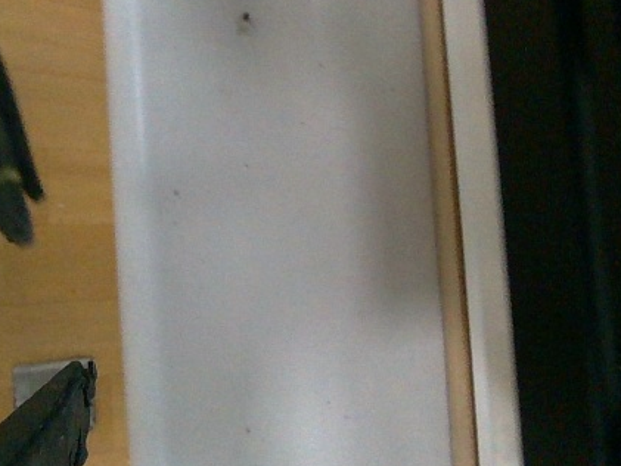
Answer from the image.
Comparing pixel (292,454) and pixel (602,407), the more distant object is pixel (292,454).
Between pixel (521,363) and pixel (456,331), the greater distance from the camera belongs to pixel (456,331).
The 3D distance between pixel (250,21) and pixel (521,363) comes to 21 cm.
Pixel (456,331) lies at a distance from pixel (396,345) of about 3 cm.
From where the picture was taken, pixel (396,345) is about 29 cm away.
